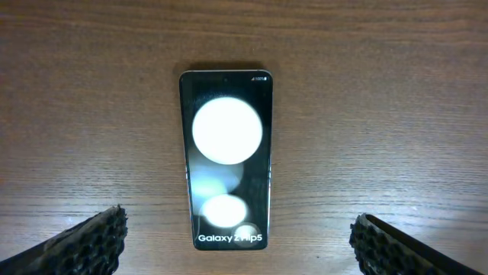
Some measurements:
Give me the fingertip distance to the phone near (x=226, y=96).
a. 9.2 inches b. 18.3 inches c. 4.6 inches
c
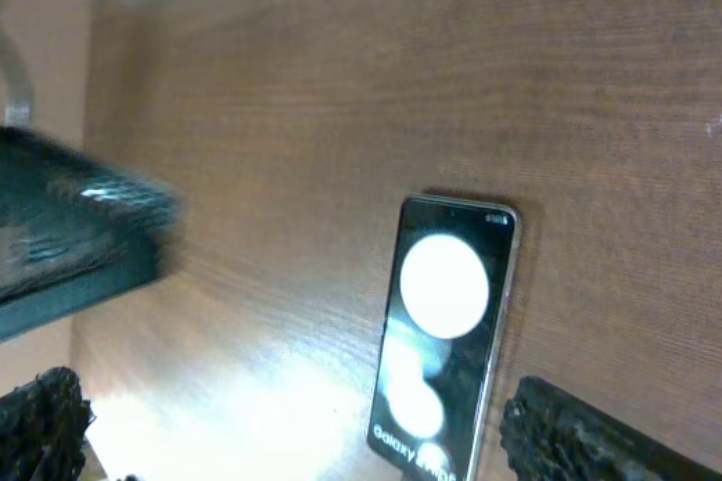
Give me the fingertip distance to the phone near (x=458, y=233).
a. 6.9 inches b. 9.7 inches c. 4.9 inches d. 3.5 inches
a
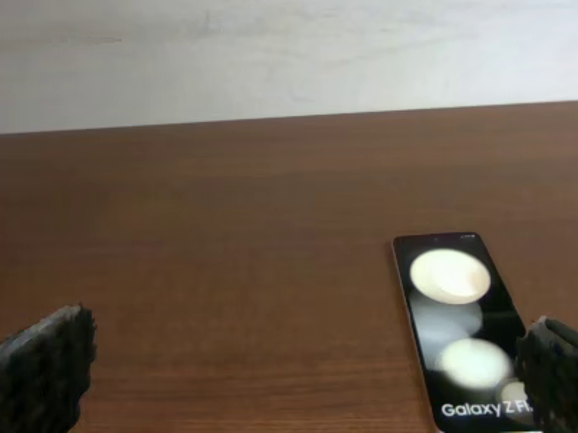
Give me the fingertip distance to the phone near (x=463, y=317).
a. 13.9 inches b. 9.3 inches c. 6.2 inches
b
